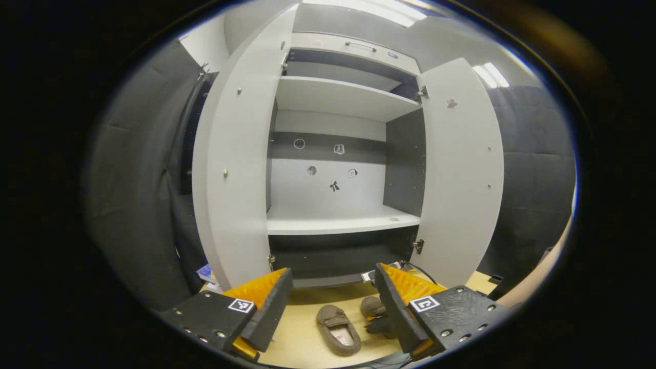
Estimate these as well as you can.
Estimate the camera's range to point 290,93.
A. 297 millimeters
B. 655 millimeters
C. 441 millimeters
C
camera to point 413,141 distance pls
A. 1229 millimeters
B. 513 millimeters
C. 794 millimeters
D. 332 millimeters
B
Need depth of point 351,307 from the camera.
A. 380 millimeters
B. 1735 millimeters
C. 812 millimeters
A
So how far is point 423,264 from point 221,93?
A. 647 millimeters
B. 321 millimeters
A
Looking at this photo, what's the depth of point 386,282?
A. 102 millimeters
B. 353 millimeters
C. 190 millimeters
A
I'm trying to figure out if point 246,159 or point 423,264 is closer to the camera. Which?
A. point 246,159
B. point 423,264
A
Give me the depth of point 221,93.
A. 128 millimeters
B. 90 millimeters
B
